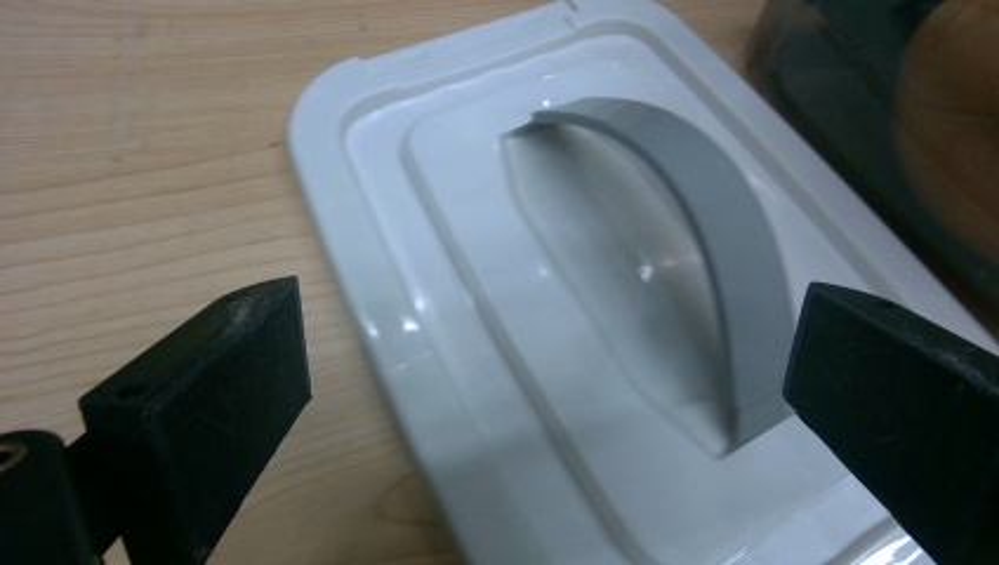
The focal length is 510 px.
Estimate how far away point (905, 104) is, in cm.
17.2
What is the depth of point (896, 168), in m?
0.180
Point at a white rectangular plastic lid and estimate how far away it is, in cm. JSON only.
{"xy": [566, 293], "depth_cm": 17.0}
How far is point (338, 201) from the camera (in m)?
0.170
